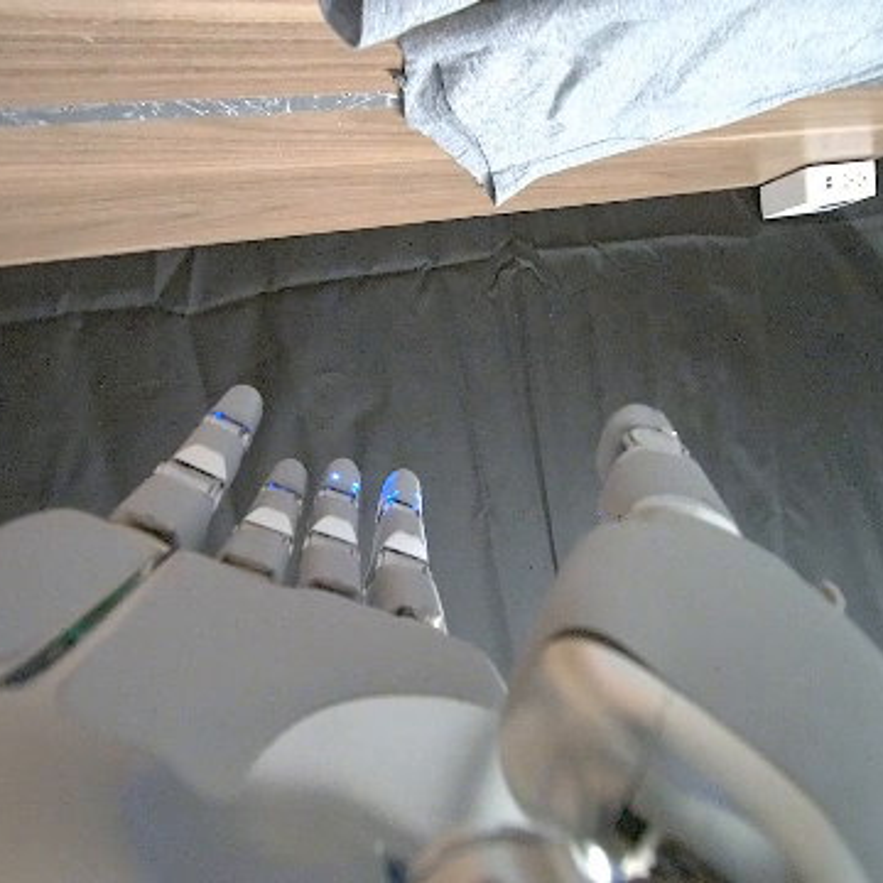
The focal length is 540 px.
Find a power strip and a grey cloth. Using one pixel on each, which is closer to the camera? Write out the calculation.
Power strip: pixel (820, 187), depth ≈ 75.4 cm
Grey cloth: pixel (553, 84), depth ≈ 35.0 cm
Comparison: 35.0 < 75.4
Closer to the camera: grey cloth
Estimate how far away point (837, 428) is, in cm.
84.8
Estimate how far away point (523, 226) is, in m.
0.68
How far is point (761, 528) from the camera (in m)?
0.81
